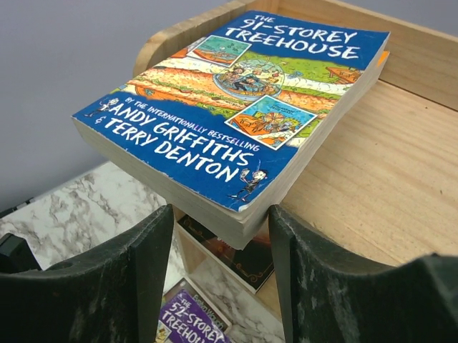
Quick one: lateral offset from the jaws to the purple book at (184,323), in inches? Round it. left 3 inches
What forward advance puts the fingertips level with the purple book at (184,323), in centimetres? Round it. 3 centimetres
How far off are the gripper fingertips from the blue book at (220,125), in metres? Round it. 0.05 metres
